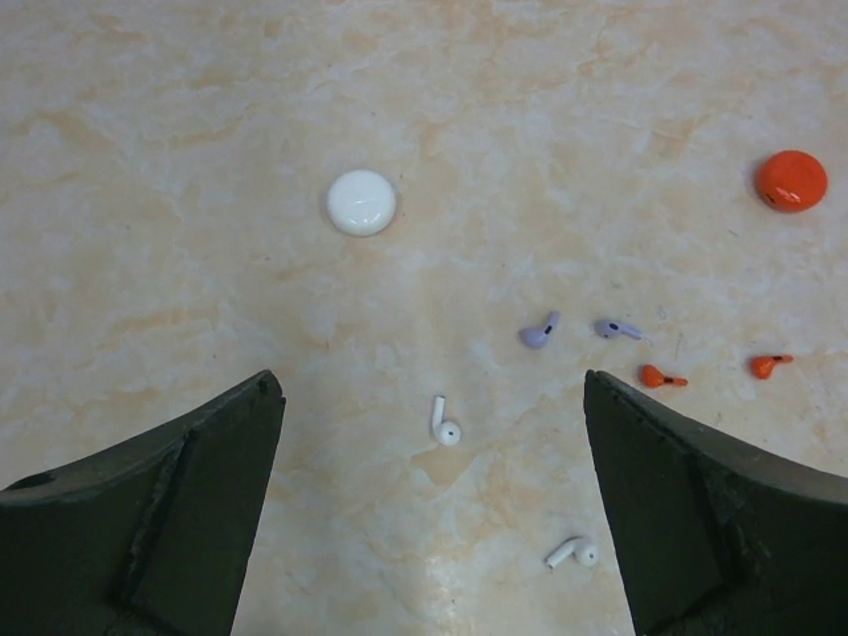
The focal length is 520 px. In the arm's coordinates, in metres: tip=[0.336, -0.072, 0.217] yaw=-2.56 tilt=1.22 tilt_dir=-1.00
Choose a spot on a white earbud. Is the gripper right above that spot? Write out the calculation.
White earbud: pixel (445, 431)
Where the gripper would land: (429, 452)
Gap right in the picture ≈ 0.010 m
Gap up in the picture ≈ 0.012 m
Picture right, in the arm's axes = (cos(yaw), sin(yaw)) = (cos(-2.56), sin(-2.56)) = (-0.836, -0.549)
Picture up, in the arm's axes = (-sin(yaw), cos(yaw)) = (0.549, -0.836)
Move = gap right · picture right + gap up · picture up = 0.010 · (-0.836, -0.549) + 0.012 · (0.549, -0.836) = (-0.002, -0.016) m
New position = tip + move = (0.336, -0.072) + (-0.002, -0.016) = (0.334, -0.088) m
Distance to move = √((-0.002)² + (-0.016)²) = 0.016 m
Lined up (within 0.02 m)? 0.016 < 0.02, so yes
